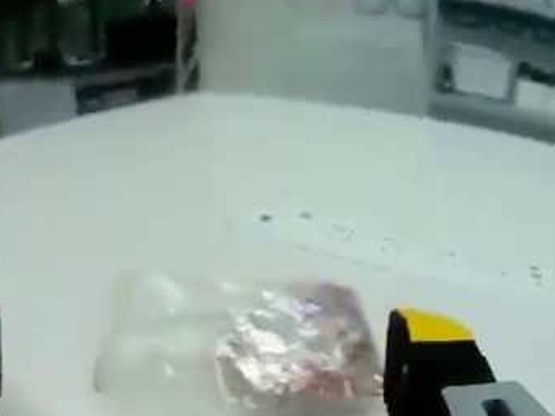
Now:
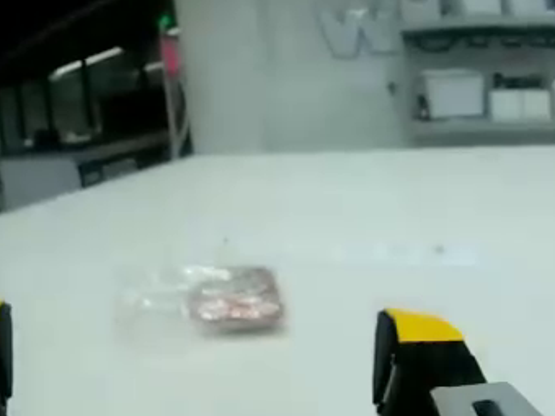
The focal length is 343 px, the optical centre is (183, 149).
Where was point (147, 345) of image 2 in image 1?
[132, 403]
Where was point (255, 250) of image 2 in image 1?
[295, 236]
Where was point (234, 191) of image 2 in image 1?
[256, 140]
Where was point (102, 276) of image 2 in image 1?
[74, 252]
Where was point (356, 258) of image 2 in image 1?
[432, 270]
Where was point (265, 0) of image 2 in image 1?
out of view
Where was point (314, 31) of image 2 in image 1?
out of view
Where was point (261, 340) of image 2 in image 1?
[318, 414]
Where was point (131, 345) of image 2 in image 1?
[106, 399]
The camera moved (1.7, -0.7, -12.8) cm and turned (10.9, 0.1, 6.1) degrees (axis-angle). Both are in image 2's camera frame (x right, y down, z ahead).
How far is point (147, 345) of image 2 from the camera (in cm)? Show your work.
Match in image 1: (132, 403)
Lens distortion: too large to triangulate
Depth by eye: about 22.9 cm
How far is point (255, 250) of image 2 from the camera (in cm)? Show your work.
Match in image 1: (295, 236)
Lens distortion: too large to triangulate
Depth by eye: about 36.9 cm
